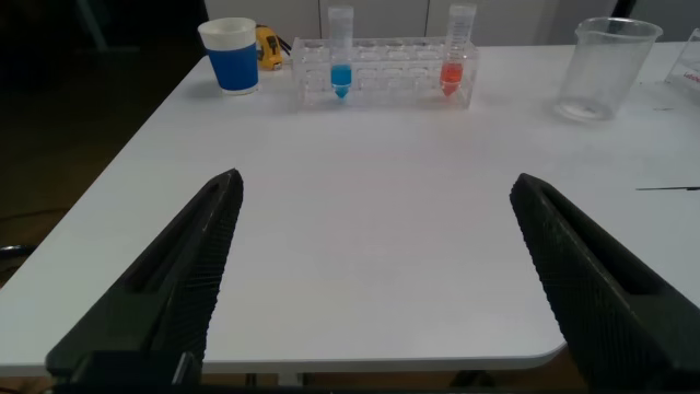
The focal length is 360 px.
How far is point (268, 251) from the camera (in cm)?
29.5
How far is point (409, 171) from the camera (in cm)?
37.5
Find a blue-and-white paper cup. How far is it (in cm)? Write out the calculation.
Position in the image: (226, 33)
Opposite edges: (209, 57), (256, 55)
Apparent size = sqrt((256 - 209)**2 + (57 - 55)**2) = 47 px
Physical size ~ 6.4 cm
Distance from the camera = focal length * physical size / apparent size = 360 * 6.4 / 47 = 49.0 cm
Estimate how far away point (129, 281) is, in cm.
7.5
